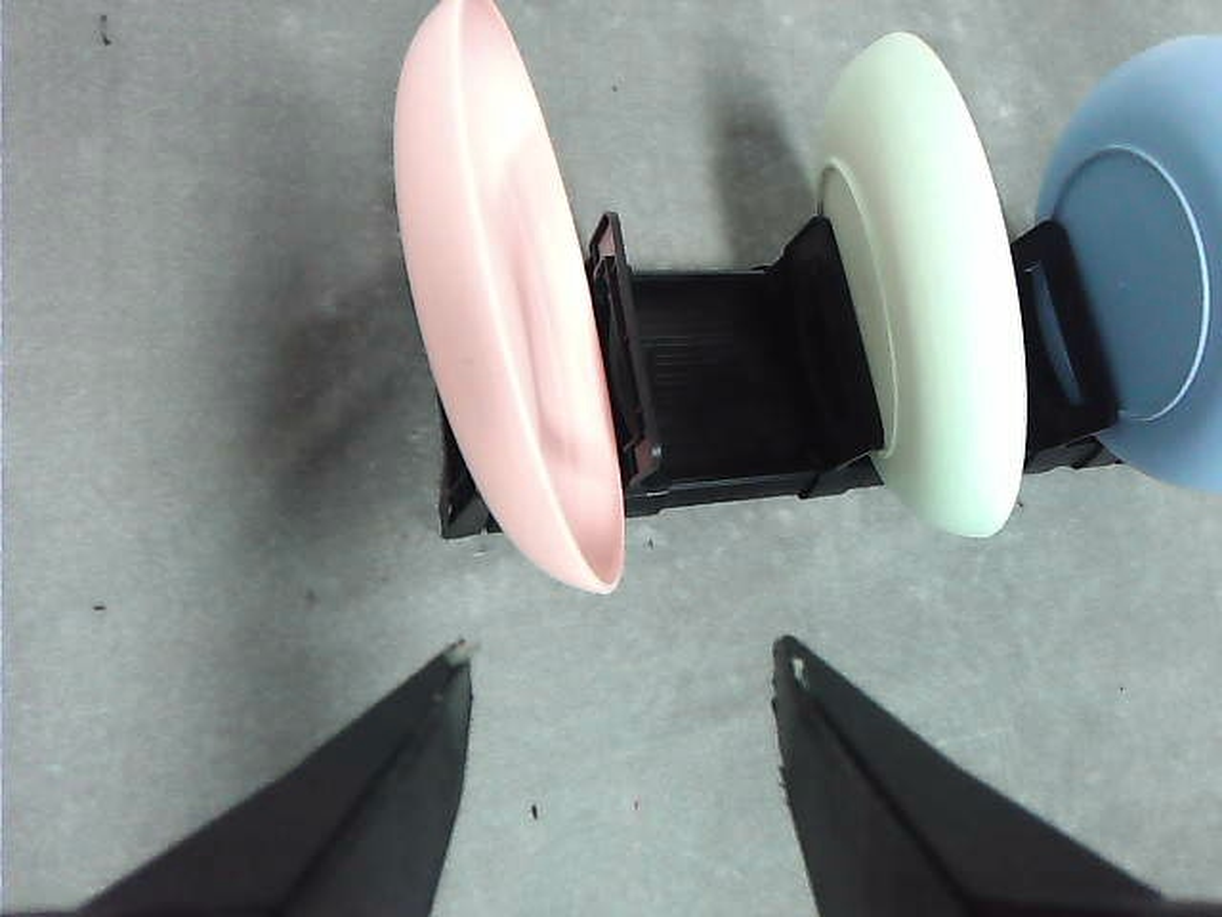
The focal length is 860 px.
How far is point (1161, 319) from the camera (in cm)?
36.6
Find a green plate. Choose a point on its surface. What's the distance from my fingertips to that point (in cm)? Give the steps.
Where the fingertips would meet: at (632, 667), depth ≈ 12.3 cm
Green plate: at (927, 287), depth ≈ 28.1 cm
Ahead = object depth - fingertip depth = 28.1 - 12.3 = 15.8 cm
Right of the fingertips ≈ 9.6 cm
Down from the fingertips ≈ -8.5 cm
Straight-line distance = √(ahead² + right² + down²) = √(15.8² + 9.6² + (-8.5)²) = 20.3 cm
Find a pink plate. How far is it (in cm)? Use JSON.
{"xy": [506, 327], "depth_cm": 20.8}
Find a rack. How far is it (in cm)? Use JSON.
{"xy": [718, 381], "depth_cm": 42.3}
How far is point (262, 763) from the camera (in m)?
0.323
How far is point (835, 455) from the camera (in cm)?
38.7
